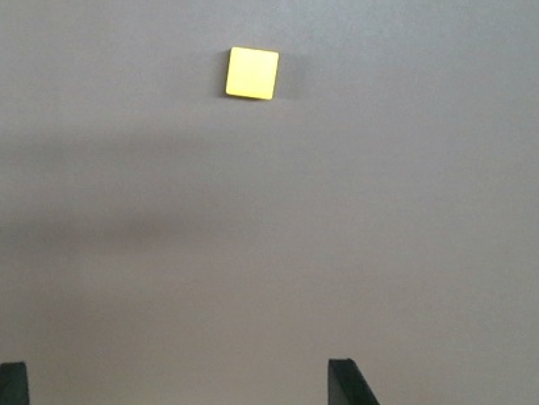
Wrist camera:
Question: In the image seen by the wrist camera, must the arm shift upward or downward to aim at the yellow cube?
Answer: up

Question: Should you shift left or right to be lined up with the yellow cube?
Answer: right

